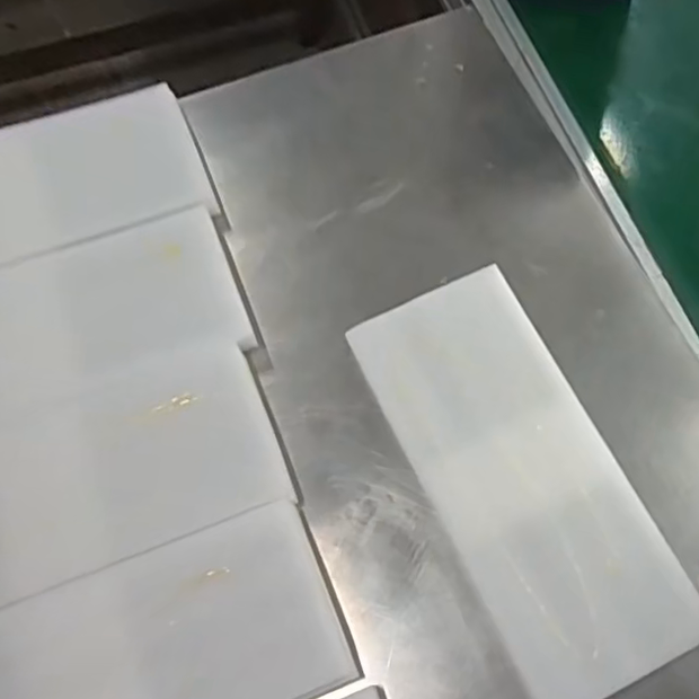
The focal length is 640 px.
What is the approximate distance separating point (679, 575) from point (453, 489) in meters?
0.20

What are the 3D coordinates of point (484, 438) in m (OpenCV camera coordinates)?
(0.114, 0.075, 0.527)

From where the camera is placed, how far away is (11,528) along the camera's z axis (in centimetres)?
58.3

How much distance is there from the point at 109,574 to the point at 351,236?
39.6cm

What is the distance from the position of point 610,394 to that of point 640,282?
0.465 feet

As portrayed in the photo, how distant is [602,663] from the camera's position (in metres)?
0.43

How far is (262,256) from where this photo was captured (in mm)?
696

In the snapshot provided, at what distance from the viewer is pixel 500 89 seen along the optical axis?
0.77m

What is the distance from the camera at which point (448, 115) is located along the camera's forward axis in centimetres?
76.5

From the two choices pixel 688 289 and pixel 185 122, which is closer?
pixel 688 289

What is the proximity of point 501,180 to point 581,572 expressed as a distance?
432mm

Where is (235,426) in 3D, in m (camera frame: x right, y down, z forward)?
(-0.098, 0.075, 0.608)

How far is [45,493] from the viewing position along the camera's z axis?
1.951 feet

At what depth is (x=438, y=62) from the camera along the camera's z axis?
0.80 meters

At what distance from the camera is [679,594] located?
43.7cm

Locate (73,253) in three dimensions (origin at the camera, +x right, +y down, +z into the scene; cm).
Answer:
(-24.7, -7.7, 70.2)

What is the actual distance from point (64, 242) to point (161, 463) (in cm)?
23.8

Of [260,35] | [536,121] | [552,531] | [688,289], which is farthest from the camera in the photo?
[260,35]

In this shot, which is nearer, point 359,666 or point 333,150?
point 359,666

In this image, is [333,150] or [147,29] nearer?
[333,150]

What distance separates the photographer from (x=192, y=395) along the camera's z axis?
0.62m

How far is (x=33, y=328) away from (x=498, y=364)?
41.8 centimetres

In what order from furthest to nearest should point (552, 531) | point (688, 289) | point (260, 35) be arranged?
point (260, 35), point (688, 289), point (552, 531)
